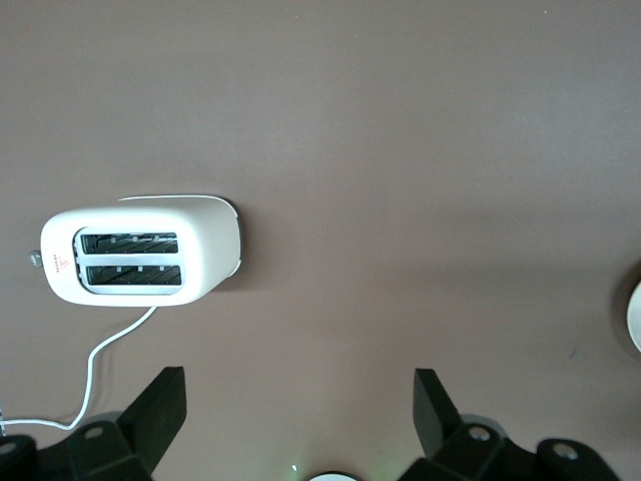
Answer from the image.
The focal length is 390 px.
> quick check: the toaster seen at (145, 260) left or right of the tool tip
Left.
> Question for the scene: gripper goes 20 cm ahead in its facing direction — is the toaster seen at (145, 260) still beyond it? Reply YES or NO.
YES.
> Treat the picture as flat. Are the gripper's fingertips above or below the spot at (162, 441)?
Above.
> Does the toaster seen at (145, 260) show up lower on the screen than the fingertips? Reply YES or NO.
NO.
